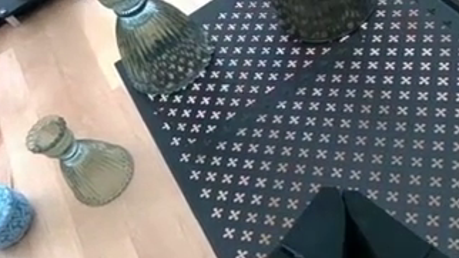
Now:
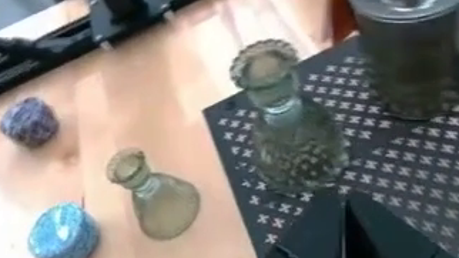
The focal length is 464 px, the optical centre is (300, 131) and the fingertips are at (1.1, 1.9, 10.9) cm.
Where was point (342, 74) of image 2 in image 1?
[251, 9]
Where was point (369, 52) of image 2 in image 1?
out of view
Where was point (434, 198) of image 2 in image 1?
[363, 130]
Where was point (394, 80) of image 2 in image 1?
[295, 4]
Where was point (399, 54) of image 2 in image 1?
out of view
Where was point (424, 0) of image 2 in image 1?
out of view
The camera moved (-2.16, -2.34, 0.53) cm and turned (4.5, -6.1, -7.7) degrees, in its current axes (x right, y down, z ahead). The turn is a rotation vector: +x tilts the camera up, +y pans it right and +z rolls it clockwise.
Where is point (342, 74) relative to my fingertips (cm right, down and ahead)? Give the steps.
Same point in image 1: (251, 9)
Lens distortion: small
Corrected for the turn = (251, 9) rotated by (-4.5, 6.1, 7.7) degrees = (315, 46)
Parallax in y = 46 − 74 = -28 px
Pixels from centre = 46 − 131 = -85 px
Depth = (focal length × move down − pixels from centre × move ahead) ÷ parallax = (464 × (-2.34) − (-85) × 0.53) ÷ (-28) = (-1085.76 − (-45.05)) ÷ (-28) = -1040.71 ÷ (-28) = 37.2 cm
Right of the camera = (x − centre x) × depth ÷ focal length = (342 − 300) × 37.2 ÷ 464 = 3.4 cm
Down from the camera = (y − centre y) × depth ÷ focal length = (74 − 131) × 37.2 ÷ 464 = -4.6 cm
Offset = (right, down, depth) − fingertips = (3.4, -4.6, 37.2) − (1.1, 1.9, 10.9) = (2.3, -6.5, 26.3) cm
If I closed now, would that point be between the fingertips? no
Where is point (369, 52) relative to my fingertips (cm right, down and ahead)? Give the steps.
Same point in image 1: out of view, so can't triangulate
Estimated depth ≈ 29.3 cm
Right of the camera = (x − centre x) × depth ÷ focal length = (369 − 300) × 29.3 ÷ 464 = 4.4 cm
Down from the camera = (y − centre y) × depth ÷ focal length = (52 − 131) × 29.3 ÷ 464 = -5.0 cm
Offset = (right, down, depth) − fingertips = (4.4, -5.0, 29.3) − (1.1, 1.9, 10.9) = (3.3, -6.9, 18.4) cm
If I closed now, would that point be between the fingertips? no
